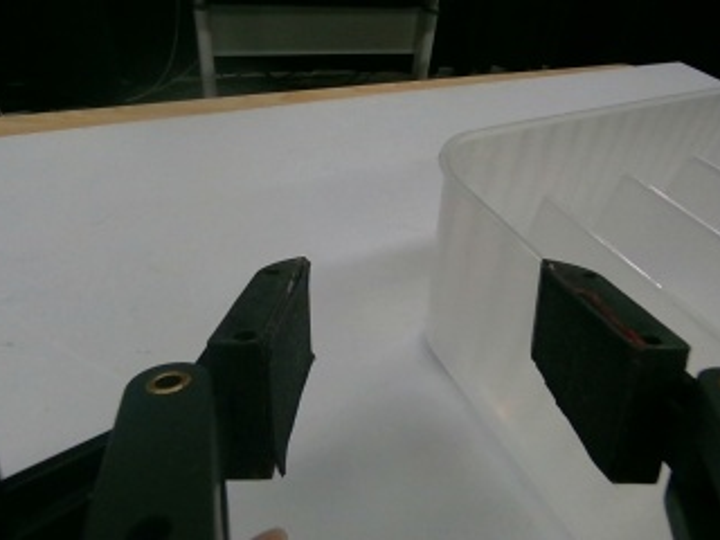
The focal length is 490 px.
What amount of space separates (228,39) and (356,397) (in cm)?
162.2

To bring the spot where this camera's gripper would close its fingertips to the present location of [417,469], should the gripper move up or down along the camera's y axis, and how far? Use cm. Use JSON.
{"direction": "down", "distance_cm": 6.5}

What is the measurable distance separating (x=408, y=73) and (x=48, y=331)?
1.87m

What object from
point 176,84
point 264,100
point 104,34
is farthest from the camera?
point 176,84

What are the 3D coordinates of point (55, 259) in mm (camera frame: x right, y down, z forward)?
(-144, -5, 235)

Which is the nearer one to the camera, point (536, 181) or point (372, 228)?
point (536, 181)

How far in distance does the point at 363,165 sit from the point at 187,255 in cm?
13.4

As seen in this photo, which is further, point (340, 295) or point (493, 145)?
point (340, 295)

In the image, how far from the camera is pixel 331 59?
1.93 m

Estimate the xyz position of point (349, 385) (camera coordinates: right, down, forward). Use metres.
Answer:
(-0.004, 0.047, 0.199)

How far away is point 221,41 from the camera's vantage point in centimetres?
154.9

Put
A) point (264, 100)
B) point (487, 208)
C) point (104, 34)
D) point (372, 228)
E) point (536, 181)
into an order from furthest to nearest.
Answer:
point (104, 34) → point (264, 100) → point (372, 228) → point (536, 181) → point (487, 208)

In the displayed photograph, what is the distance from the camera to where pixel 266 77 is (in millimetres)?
1908

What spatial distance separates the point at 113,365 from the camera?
196 millimetres

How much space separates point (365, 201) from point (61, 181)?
0.565ft

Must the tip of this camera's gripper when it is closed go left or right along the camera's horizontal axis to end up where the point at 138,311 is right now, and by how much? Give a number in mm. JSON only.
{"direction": "left", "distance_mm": 110}

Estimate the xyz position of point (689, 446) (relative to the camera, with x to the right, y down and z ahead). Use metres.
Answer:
(0.045, 0.024, 0.064)

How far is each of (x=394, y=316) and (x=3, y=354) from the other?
0.16m

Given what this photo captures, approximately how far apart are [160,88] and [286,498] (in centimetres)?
183.0

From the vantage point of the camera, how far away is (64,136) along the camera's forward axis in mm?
313

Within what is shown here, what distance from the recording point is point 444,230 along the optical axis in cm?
17.1

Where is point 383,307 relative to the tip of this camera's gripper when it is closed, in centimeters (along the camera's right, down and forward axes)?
(-0.2, 1.0, 12.0)

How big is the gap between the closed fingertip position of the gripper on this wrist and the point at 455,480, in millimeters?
94

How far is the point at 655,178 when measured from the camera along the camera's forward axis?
25.0 centimetres

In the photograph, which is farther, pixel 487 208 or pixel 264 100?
pixel 264 100

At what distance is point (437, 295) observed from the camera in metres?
0.19

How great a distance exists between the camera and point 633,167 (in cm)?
23.4
